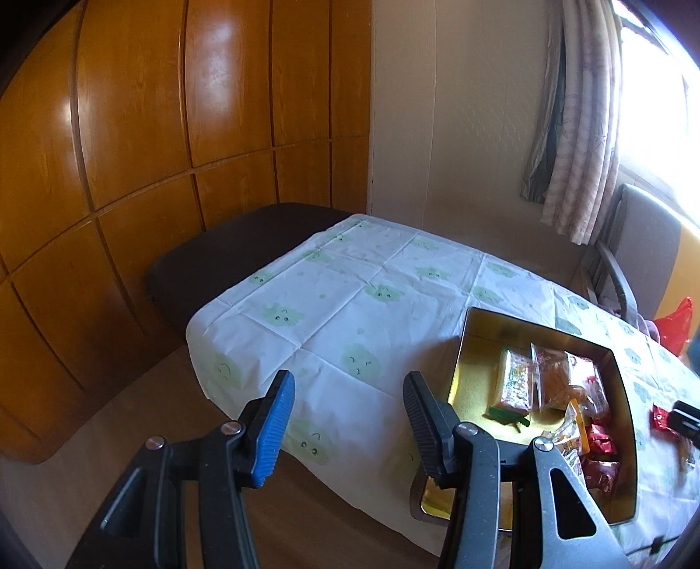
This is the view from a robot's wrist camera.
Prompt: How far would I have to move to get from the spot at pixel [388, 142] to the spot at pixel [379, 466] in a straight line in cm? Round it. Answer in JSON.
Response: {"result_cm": 169}

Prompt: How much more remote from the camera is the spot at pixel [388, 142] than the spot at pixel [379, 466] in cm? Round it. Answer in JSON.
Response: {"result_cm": 119}

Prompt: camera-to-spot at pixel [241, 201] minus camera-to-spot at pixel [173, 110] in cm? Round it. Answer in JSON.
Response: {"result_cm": 42}

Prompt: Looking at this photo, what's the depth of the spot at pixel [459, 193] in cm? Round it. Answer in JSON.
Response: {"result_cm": 134}

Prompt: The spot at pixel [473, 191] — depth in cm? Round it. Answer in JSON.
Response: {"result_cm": 128}

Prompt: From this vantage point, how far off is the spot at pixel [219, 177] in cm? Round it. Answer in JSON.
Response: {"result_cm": 85}

